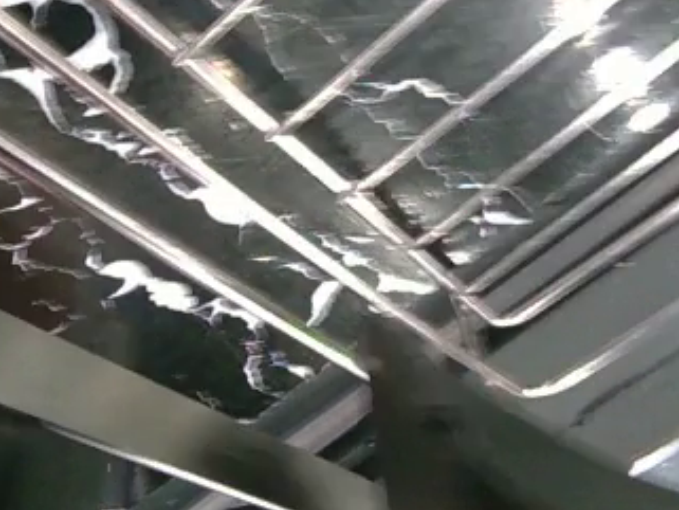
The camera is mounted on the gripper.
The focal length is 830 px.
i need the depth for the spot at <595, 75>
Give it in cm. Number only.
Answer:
22.1
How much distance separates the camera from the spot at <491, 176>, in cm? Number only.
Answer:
23.5
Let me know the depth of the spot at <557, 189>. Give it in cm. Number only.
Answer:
24.6
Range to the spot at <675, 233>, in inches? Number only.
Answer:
10.7
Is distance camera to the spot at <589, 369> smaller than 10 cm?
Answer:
no
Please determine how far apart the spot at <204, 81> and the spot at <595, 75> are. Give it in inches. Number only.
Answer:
4.1
